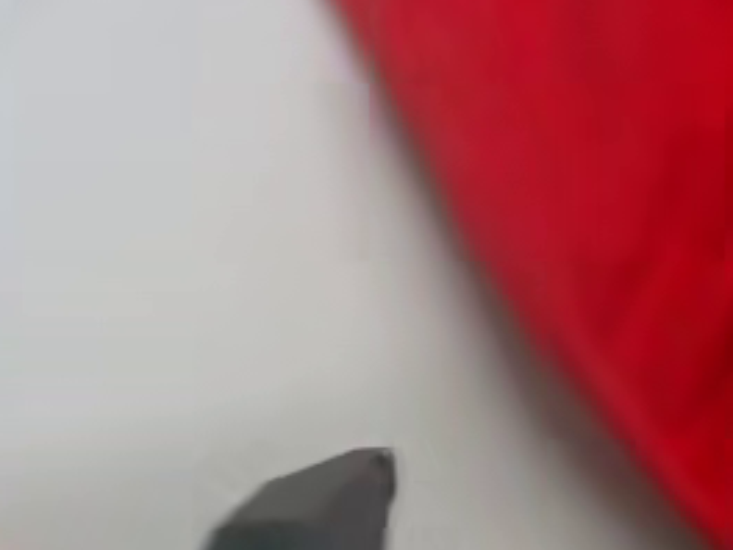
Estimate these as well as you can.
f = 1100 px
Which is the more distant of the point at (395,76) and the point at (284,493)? the point at (395,76)
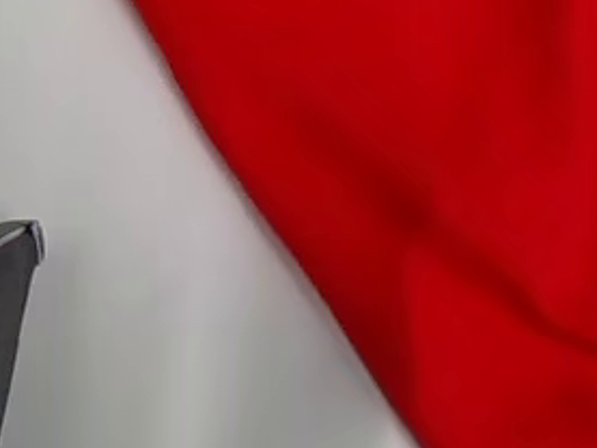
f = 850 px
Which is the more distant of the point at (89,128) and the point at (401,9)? the point at (401,9)
